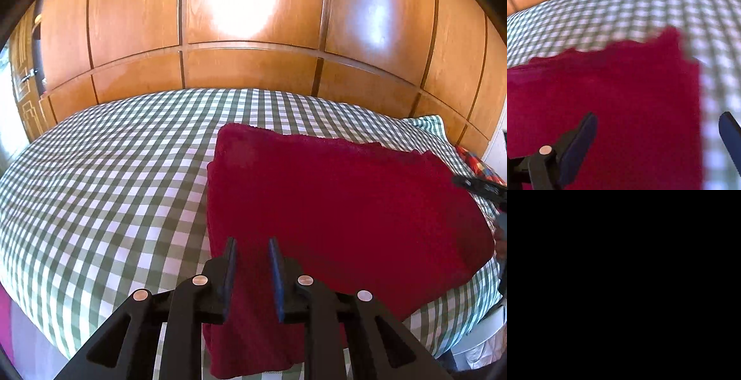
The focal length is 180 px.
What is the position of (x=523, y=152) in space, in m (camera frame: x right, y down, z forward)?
(-0.138, 0.081, 0.207)

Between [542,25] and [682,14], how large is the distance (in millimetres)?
343

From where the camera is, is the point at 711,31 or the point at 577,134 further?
the point at 711,31

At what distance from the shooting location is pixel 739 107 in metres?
0.162

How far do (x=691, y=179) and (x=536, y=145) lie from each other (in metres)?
0.184

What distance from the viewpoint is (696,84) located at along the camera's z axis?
0.189 meters

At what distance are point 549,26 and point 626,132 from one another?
334mm

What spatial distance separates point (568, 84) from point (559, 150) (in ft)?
0.569

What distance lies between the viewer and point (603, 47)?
277 millimetres

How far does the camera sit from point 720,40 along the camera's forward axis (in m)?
0.219

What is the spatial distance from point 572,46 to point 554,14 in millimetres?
185

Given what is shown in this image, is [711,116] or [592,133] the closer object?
[592,133]

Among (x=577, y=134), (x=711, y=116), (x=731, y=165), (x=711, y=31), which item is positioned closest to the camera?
(x=577, y=134)

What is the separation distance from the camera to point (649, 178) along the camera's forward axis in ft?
0.499

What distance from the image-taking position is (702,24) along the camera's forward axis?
0.811 feet

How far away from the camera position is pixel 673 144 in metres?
0.163

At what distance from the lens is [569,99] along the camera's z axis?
8.97 inches

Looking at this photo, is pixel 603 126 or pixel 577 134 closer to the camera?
pixel 577 134

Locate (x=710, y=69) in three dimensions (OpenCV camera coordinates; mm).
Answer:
(106, -30, 198)

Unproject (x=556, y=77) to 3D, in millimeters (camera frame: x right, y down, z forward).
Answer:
(-102, -23, 256)

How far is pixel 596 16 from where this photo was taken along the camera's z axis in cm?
34.2

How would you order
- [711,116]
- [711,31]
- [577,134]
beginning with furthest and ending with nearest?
[711,31]
[711,116]
[577,134]

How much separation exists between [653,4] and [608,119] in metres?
0.241
